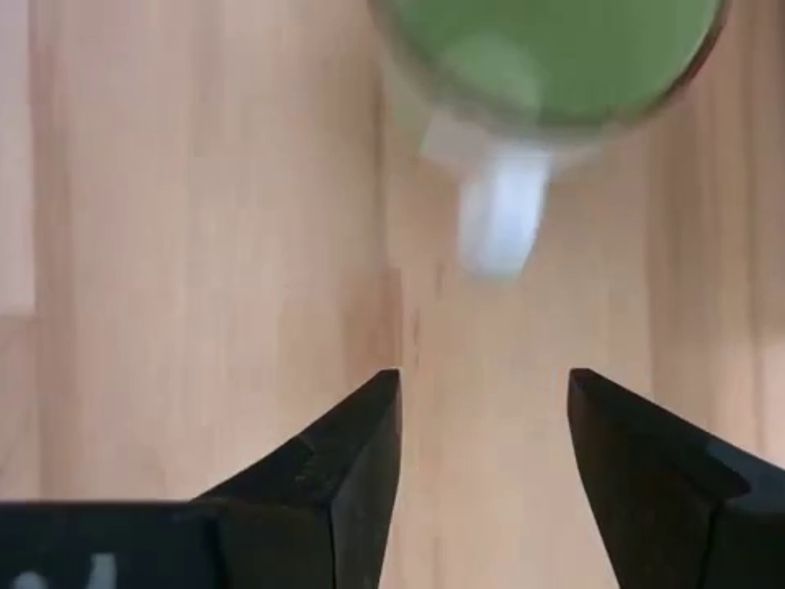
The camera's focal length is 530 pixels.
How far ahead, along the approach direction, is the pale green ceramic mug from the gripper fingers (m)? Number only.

0.038

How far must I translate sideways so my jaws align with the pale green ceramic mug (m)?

right: 0.008

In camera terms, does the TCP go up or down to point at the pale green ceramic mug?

up

